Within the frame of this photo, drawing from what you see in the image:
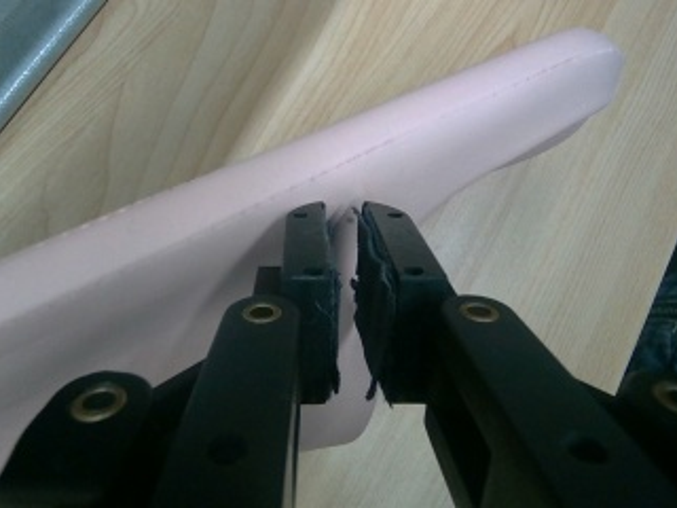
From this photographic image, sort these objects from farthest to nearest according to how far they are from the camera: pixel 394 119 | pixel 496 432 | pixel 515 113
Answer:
pixel 515 113
pixel 394 119
pixel 496 432

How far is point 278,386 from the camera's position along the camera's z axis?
62 mm

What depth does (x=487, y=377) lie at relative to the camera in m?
0.064

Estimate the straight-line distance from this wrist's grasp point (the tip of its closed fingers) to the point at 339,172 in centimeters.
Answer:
3.4

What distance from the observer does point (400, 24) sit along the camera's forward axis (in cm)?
22.3

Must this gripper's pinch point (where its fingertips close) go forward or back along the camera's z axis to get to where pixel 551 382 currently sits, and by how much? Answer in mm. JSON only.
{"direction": "back", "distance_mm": 44}

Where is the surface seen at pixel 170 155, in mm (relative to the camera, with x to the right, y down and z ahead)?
(-72, -42, 191)

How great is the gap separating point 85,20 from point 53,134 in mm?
53

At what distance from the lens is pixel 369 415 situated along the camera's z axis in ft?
0.620

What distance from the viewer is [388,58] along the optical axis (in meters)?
0.219

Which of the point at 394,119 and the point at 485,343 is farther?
the point at 394,119

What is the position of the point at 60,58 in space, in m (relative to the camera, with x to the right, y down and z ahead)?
(-0.118, -0.083, 0.187)

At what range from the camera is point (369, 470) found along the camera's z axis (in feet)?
0.615

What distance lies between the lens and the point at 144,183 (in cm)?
18.7

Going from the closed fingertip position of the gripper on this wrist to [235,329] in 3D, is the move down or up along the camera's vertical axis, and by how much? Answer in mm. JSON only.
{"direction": "down", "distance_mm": 17}

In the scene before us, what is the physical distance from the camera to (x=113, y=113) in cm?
18.9

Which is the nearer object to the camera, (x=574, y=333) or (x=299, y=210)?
(x=299, y=210)

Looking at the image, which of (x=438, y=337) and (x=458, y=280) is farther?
(x=458, y=280)

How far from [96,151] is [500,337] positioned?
0.582ft

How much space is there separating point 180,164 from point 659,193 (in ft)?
0.759

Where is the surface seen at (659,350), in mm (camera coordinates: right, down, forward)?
(177, 53, 263)

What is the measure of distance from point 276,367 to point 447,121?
11.8cm

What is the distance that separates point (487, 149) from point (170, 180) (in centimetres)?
12.7

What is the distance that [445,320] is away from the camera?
0.253 feet

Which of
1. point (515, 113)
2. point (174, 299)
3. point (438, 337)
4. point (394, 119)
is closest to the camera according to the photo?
point (438, 337)

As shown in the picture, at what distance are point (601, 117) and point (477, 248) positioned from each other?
0.099 meters

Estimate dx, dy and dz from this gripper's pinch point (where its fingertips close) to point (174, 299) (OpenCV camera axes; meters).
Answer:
(-0.042, 0.017, 0.012)
